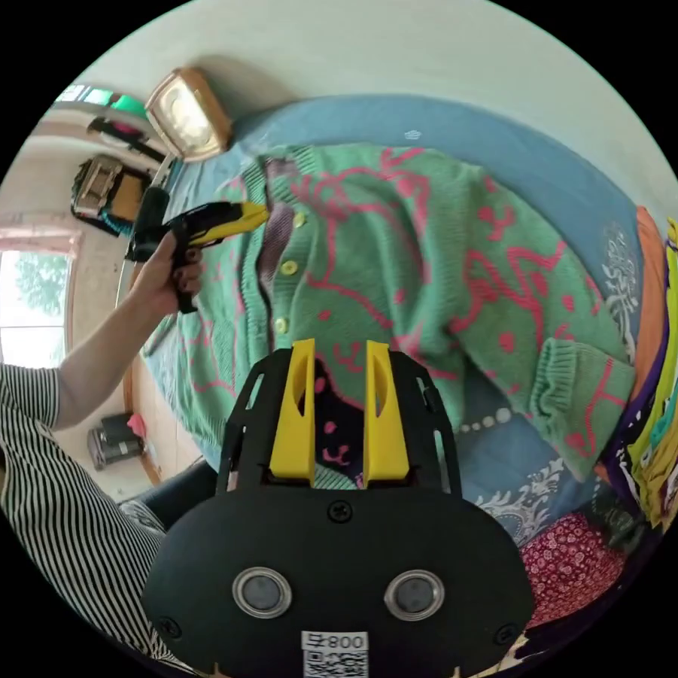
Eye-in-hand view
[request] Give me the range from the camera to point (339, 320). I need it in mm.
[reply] approximately 257 millimetres
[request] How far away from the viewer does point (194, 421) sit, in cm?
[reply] approximately 43.1 centimetres
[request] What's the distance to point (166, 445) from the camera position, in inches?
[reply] approximately 72.2 inches
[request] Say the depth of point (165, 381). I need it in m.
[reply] approximately 0.525 metres
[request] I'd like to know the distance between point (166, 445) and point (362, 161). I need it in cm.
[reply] approximately 305.7 centimetres
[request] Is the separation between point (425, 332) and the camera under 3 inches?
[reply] no
